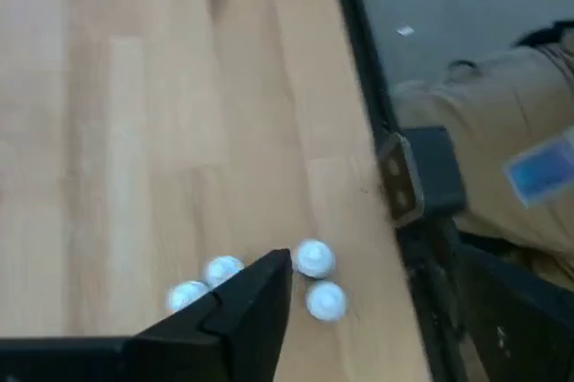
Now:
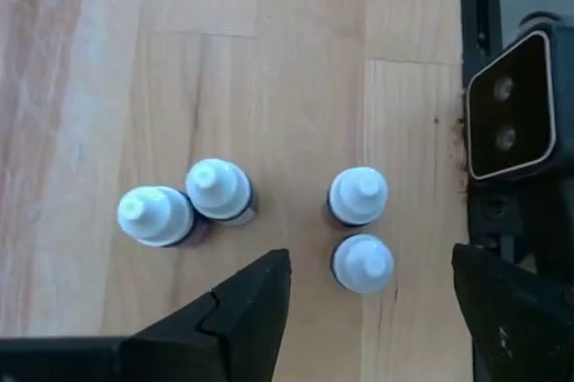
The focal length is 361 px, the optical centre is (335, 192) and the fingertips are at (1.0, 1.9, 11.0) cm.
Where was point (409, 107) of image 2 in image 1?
[341, 185]
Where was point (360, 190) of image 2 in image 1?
[310, 258]
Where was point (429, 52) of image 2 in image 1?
[348, 144]
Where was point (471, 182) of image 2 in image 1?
[394, 227]
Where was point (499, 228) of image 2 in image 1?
[420, 254]
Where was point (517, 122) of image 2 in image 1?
[404, 188]
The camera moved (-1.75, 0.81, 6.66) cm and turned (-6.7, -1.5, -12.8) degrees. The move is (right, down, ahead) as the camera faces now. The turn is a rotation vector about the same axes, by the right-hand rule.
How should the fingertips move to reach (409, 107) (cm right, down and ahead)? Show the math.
Same point in image 1: (341, 185)
Lens distortion: small
Without the rotation = (341, 185) rotated by (6.7, 1.5, 12.8) degrees = (357, 145)
Shift in x = 357 − 409 = -52 px
Pixels from centre = 357 − 335 = 22 px
Depth = (focal length × move right − pixels from centre × move ahead) / shift = (361 × (-1.75) − 22 × 6.66) / (-52) = (-631.75 − 146.52) / (-52) = -778.27 / (-52) = 15.0 cm
Right of the camera = (x − centre x) × depth / focal length = (409 − 335) × 15.0 / 361 = 3.1 cm
Down from the camera = (y − centre y) × depth / focal length = (107 − 192) × 15.0 / 361 = -3.5 cm
Offset = (right, down, depth) − fingertips = (3.1, -3.5, 15.0) − (1.0, 1.9, 11.0) = (2.1, -5.4, 4.0) cm
If I closed now, would that point be between the fingertips? no
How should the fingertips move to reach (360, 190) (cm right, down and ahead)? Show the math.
Same point in image 1: (310, 258)
Lens distortion: small
Without the rotation = (310, 258) rotated by (6.7, 1.5, 12.8) degrees = (311, 209)
Shift in x = 311 − 360 = -49 px
Pixels from centre = 311 − 335 = -24 px
Depth = (focal length × move right − pixels from centre × move ahead) / shift = (361 × (-1.75) − (-24) × 6.66) / (-49) = (-631.75 − (-159.84)) / (-49) = -471.91 / (-49) = 9.6 cm
Right of the camera = (x − centre x) × depth / focal length = (360 − 335) × 9.6 / 361 = 0.7 cm
Down from the camera = (y − centre y) × depth / focal length = (190 − 192) × 9.6 / 361 = -0.1 cm
Offset = (right, down, depth) − fingertips = (0.7, -0.1, 9.6) − (1.0, 1.9, 11.0) = (-0.3, -2.0, -1.4) cm
If I closed now, would that point be between the fingertips? no
